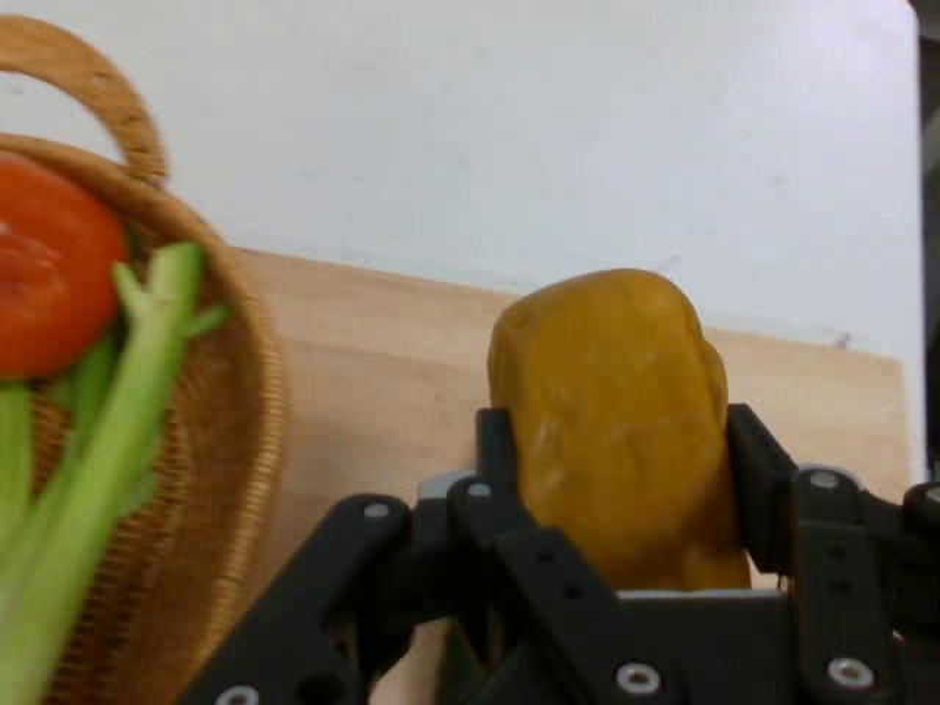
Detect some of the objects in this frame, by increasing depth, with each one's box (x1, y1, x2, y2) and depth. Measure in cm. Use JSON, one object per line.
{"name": "green celery stalk", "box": [0, 242, 203, 705], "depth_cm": 30.2}
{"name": "red tomato", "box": [0, 153, 128, 379], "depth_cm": 33.3}
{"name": "wicker basket", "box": [0, 15, 285, 705], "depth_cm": 35.5}
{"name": "green celery stalk", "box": [0, 382, 32, 555], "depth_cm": 37.2}
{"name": "wooden cutting board", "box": [244, 251, 909, 705], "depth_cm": 42.2}

